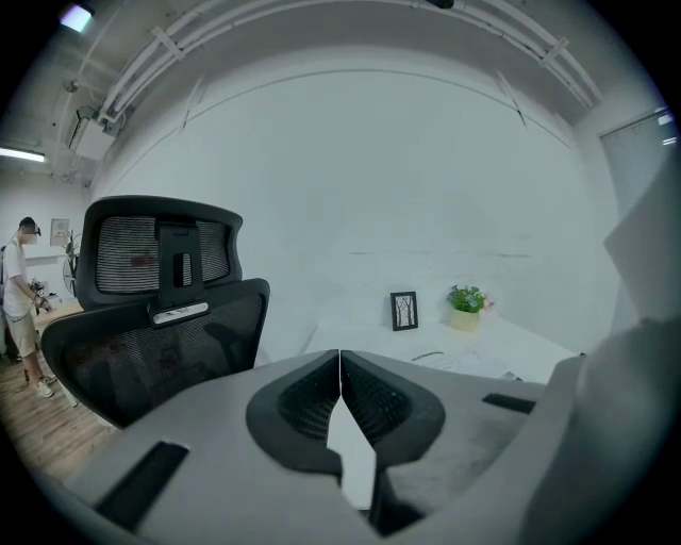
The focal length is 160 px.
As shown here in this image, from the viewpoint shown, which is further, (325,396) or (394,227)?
(394,227)

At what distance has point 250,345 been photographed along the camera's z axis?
1.424 ft

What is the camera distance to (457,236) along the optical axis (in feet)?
2.000

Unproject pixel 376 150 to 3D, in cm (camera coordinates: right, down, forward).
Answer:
(16.6, -54.8, 61.5)

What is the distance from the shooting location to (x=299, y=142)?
638mm

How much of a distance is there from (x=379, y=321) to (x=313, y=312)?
11.29 inches

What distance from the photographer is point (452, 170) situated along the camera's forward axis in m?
0.589

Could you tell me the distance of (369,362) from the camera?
0.085 m

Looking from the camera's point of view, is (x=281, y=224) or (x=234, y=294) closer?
(x=234, y=294)

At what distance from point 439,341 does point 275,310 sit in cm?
69.0

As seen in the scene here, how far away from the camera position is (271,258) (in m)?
0.686

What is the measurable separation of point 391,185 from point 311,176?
0.351 metres

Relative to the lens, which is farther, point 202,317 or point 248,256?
point 248,256

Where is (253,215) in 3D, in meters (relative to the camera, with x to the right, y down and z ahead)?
(-0.402, -0.266, 0.682)

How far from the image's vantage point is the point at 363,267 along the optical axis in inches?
25.72

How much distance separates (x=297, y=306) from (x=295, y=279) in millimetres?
118

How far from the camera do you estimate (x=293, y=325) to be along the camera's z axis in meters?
0.693

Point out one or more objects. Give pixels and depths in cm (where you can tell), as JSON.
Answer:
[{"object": "book", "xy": [468, 363], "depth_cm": 33.0}, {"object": "person", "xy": [19, 288]}]
